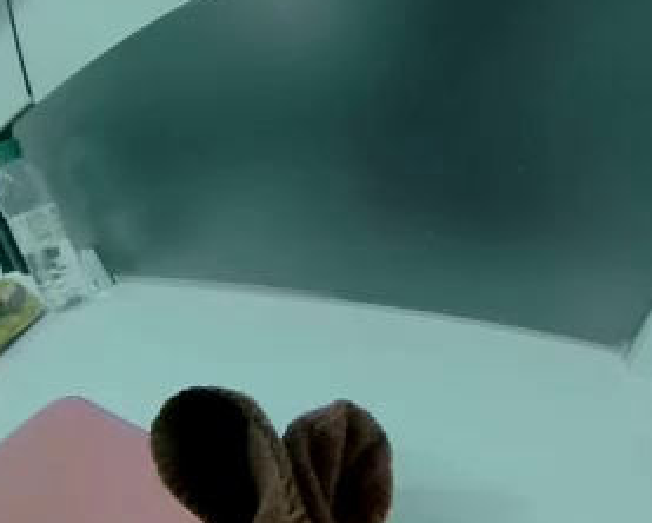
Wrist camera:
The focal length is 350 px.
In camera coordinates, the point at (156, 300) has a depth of 0.370 m.
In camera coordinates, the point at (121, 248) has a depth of 0.406 m.
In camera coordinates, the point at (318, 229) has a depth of 0.281 m.
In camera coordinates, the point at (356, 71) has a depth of 0.221 m.
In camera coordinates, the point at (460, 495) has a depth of 0.132 m.
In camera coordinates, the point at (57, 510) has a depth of 0.128 m.
